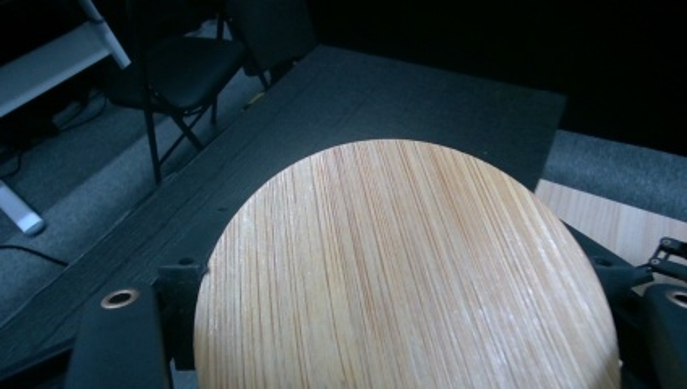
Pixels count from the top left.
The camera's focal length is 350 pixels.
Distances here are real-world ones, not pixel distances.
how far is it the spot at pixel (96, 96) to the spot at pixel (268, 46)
1.49 m.
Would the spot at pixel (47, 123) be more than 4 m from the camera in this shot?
Nope.
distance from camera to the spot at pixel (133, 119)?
1.92 m.
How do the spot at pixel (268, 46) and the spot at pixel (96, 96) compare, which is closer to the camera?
The spot at pixel (268, 46).
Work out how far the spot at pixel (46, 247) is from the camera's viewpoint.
1.43 m.
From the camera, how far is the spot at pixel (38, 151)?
1.84 m.
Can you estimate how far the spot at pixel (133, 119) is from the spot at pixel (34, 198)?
0.60 m.
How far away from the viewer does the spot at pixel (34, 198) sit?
1.61 m.
